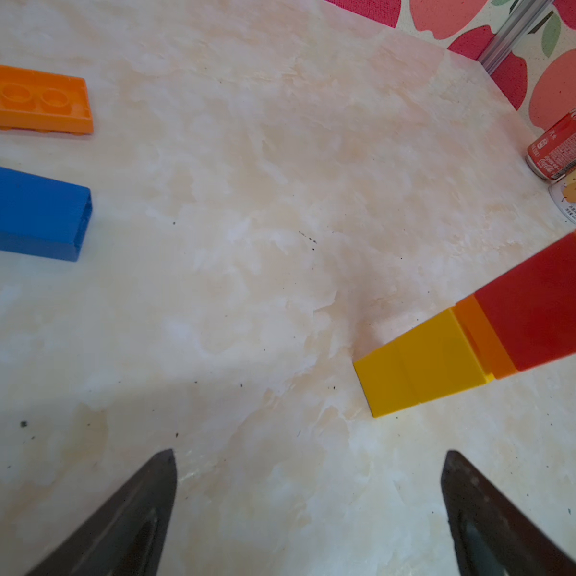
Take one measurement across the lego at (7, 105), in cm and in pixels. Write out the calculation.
Real size ≈ 3.3 cm
Opposite edges: (4, 128), (13, 67)
Size in pixels = √((13 - 4)² + (128 - 67)²) = 62 px
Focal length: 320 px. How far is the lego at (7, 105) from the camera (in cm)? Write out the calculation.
Depth = focal length · real size / size in pixels = 320 · 3.3 / 62 = 17.0 cm
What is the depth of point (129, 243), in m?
0.17
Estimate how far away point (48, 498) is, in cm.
11.6
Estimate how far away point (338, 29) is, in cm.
42.6
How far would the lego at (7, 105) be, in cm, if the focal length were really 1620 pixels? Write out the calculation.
Depth = focal length · real size / size in pixels = 1620 · 3.3 / 62 = 86.2 cm
